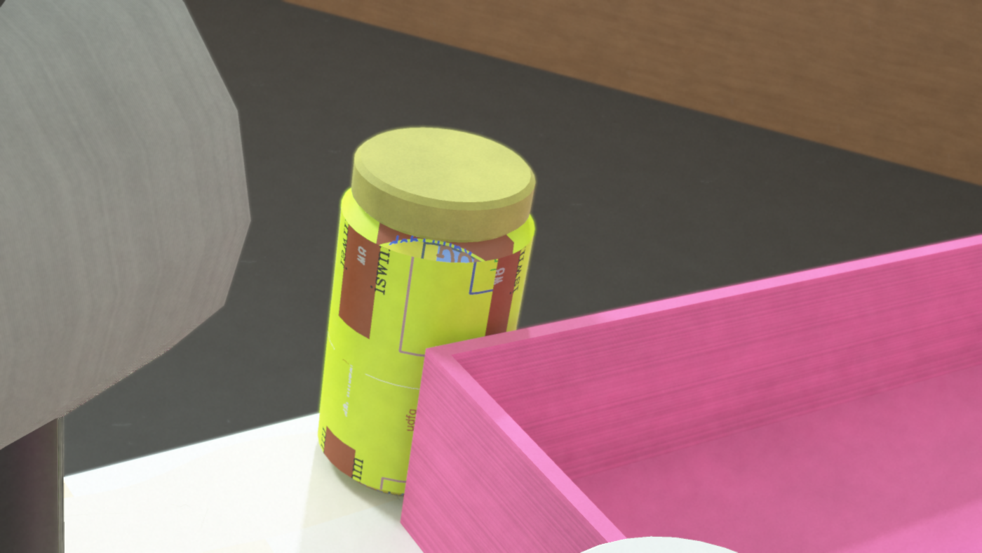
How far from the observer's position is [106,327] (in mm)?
234

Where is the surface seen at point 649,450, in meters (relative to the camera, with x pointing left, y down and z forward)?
(-0.063, 0.069, 0.528)

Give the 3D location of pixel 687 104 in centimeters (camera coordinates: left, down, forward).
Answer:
(-45.1, -39.5, 305.7)

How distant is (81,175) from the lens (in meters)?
0.219

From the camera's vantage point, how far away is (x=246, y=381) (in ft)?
6.088

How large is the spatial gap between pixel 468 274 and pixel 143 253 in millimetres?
214

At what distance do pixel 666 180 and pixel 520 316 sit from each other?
68.6cm

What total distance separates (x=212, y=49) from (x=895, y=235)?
1508 mm

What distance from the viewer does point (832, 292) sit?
542mm

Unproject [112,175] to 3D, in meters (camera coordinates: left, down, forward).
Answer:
(0.064, -0.017, 0.225)

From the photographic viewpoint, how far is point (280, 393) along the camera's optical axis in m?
1.843

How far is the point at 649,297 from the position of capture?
7.351 feet

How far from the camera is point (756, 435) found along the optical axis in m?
0.557

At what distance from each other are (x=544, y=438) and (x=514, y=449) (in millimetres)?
86

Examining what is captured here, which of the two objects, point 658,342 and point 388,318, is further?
point 658,342

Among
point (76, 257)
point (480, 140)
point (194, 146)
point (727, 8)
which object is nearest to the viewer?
point (76, 257)

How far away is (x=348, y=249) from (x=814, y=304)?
20.0 centimetres

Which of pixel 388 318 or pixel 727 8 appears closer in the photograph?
pixel 388 318

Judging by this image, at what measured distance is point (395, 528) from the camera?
47.6 centimetres

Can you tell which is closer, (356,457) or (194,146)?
(194,146)

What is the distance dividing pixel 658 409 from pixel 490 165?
0.125 m

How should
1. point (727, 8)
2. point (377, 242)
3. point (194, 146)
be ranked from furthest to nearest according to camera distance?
point (727, 8), point (377, 242), point (194, 146)

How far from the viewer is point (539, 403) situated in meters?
0.478
